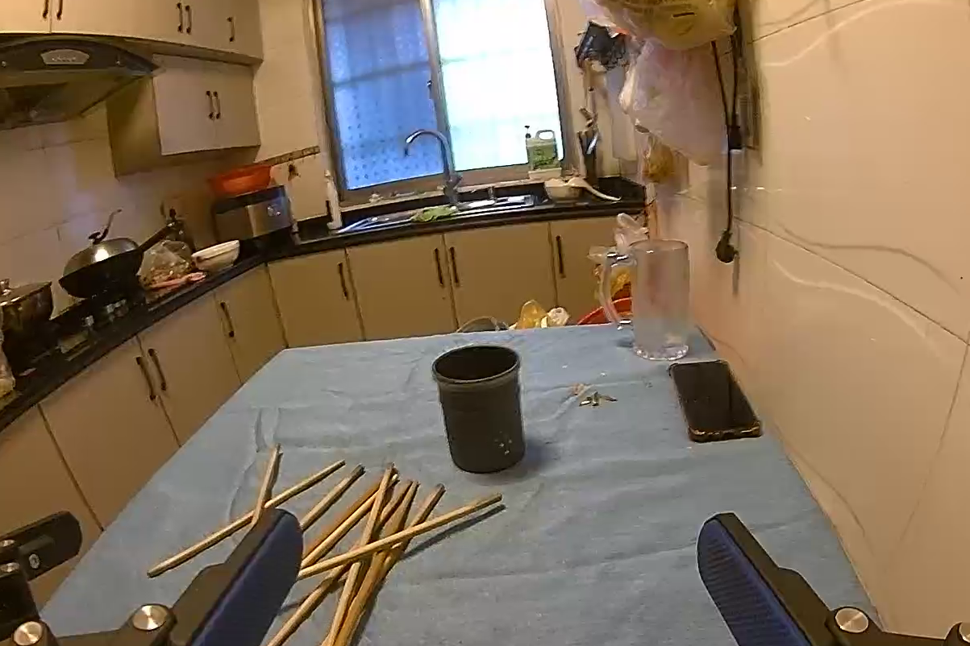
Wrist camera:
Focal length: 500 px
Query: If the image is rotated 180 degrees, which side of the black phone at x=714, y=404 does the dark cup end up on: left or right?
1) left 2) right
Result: 2)
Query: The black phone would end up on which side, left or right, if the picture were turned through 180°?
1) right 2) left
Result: 2)
